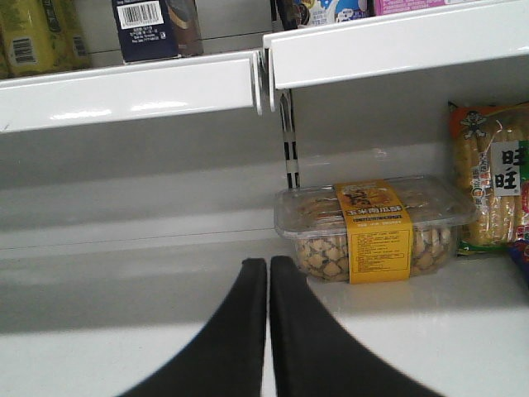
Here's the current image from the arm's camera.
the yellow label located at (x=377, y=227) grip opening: 7.3 centimeters.
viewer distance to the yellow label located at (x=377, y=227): 46.7 centimeters.
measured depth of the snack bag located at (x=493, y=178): 52.9 centimeters.
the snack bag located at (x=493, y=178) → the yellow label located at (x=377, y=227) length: 18.6 centimeters.
